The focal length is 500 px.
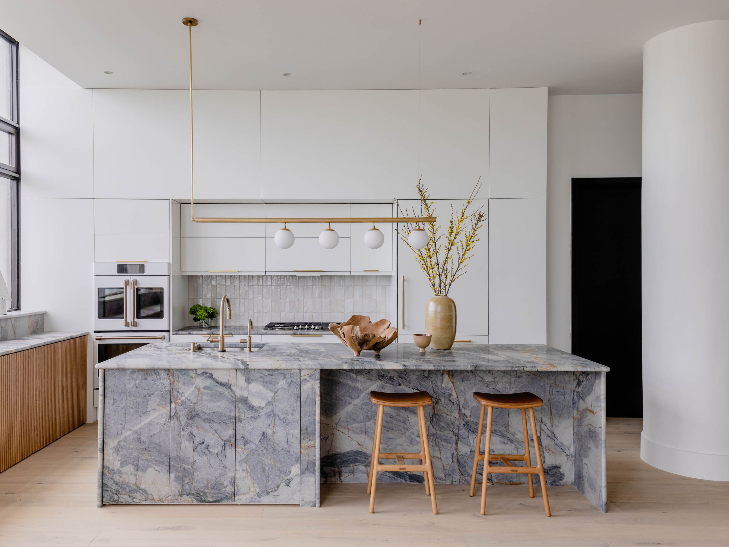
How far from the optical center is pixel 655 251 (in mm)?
3587

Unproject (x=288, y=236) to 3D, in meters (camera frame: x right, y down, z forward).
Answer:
(-0.49, -0.23, 3.15)

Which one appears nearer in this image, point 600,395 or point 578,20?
point 600,395

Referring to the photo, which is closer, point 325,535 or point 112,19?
point 325,535

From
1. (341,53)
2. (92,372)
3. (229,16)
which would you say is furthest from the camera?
(92,372)

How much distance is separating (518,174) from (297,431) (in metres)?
3.04

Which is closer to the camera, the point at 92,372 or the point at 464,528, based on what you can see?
the point at 464,528

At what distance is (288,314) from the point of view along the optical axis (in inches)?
201

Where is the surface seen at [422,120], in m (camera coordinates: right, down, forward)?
(0.52, -1.39, 4.54)

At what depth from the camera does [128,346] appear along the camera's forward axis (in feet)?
15.5

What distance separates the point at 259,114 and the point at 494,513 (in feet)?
12.2

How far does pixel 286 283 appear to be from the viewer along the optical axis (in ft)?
16.9

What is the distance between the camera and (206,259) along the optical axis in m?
4.79

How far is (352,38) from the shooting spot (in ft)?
11.7

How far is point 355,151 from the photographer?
4562mm

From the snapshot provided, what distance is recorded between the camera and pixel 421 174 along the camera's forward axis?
4.55 m

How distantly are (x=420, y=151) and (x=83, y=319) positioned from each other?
346cm

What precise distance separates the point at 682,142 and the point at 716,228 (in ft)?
2.05

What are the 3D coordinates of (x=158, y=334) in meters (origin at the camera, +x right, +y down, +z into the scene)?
(-1.88, 0.55, 4.50)

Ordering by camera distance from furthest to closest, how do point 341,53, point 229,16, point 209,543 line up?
point 341,53, point 229,16, point 209,543

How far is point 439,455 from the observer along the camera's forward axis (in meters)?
3.18

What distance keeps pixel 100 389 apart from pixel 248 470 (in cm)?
94

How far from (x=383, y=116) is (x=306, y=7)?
1523 mm
